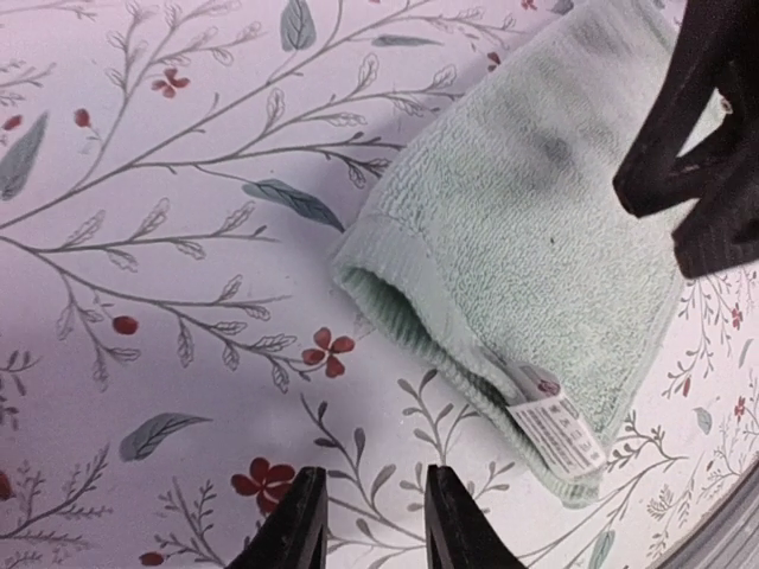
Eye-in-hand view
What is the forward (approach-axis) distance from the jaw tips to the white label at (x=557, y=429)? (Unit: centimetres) Around 0.8 cm forward.
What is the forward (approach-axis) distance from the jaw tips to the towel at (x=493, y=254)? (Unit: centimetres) Around 5.2 cm forward.
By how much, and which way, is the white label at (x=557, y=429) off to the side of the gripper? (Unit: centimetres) Just about 4.9 cm to the right.
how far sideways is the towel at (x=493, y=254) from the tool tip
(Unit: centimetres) It's 3.6 cm to the right.
